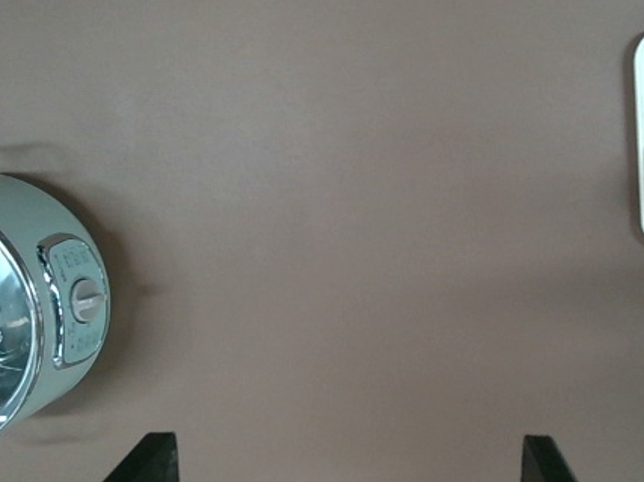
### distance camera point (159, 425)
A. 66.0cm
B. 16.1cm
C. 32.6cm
A

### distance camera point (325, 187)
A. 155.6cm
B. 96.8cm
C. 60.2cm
C

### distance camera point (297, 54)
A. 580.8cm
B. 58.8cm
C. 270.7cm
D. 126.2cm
B

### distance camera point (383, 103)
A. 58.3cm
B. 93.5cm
A

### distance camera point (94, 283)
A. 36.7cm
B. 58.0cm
B

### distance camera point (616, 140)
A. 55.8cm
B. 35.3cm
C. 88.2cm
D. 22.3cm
A

